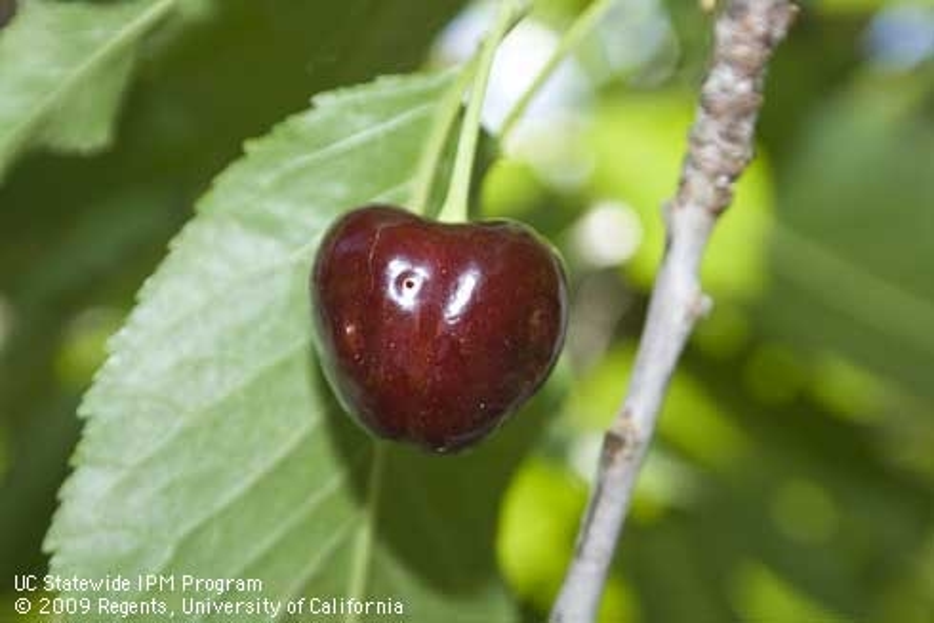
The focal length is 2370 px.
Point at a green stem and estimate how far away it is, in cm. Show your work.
Position in the image: (439, 138)
Edge pixels: (412, 210), (473, 56)
Size in pixels = √((473 - 412)² + (210 - 56)²) = 166 px
Real size ≈ 1.8 cm
Depth = focal length · real size / size in pixels = 2370 · 1.8 / 166 = 25.7 cm
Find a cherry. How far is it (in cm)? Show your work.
Position in the image: (435, 322)
Edge pixels: (313, 303), (563, 341)
Size in pixels = √((563 - 313)² + (341 - 303)²) = 253 px
Real size ≈ 2.4 cm
Depth = focal length · real size / size in pixels = 2370 · 2.4 / 253 = 22.5 cm
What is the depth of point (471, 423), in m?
0.226
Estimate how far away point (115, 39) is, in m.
0.263
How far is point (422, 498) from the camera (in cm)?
26.7
